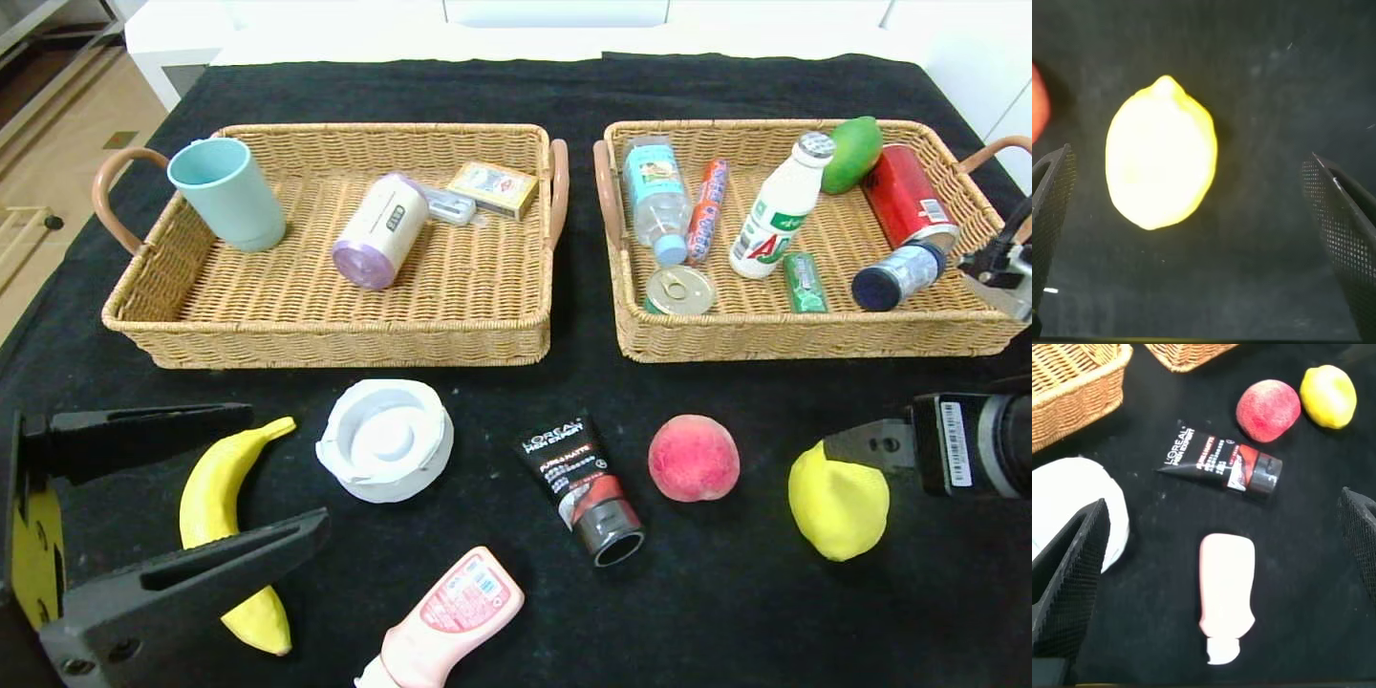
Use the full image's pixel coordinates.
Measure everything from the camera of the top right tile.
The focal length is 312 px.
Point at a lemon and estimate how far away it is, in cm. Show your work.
Position in the image: (1161, 152)
Edge pixels: (1114, 204), (1205, 108)
Apparent size = sqrt((1205 - 1114)**2 + (204 - 108)**2) = 132 px
Real size ~ 7.1 cm
Depth = focal length * real size / apparent size = 312 * 7.1 / 132 = 16.8 cm
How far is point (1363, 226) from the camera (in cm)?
8.6
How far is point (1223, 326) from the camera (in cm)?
25.3
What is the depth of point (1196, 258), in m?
0.23
